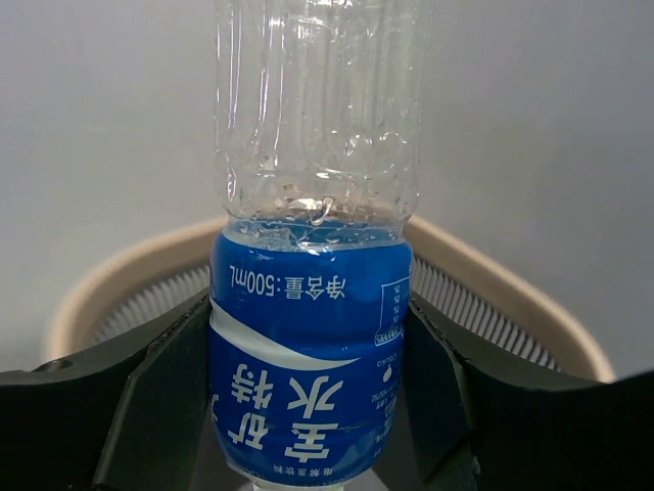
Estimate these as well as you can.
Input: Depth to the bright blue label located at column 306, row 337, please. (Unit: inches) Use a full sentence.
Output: The distance from the camera to the bright blue label located at column 306, row 337 is 4.1 in.
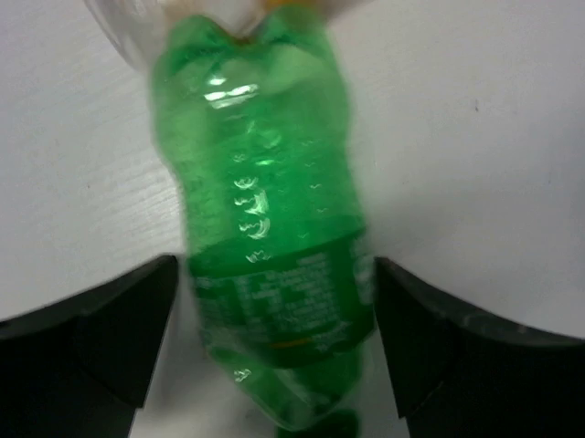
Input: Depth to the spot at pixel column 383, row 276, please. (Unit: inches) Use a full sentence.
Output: The distance from the camera to the spot at pixel column 383, row 276 is 5.1 in.
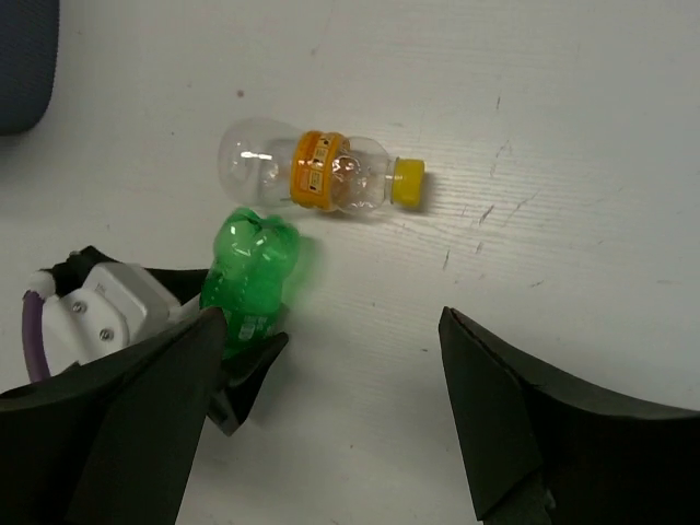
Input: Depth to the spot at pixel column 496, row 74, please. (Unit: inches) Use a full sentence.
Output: The distance from the camera to the spot at pixel column 496, row 74 is 12.0 in.
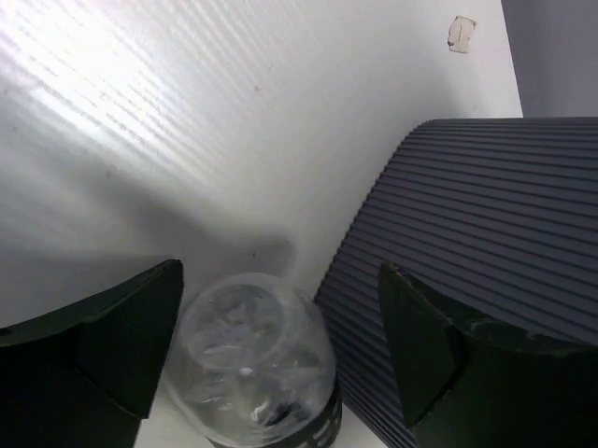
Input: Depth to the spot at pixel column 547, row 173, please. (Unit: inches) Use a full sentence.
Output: The distance from the camera to the spot at pixel column 547, row 173 is 6.3 in.
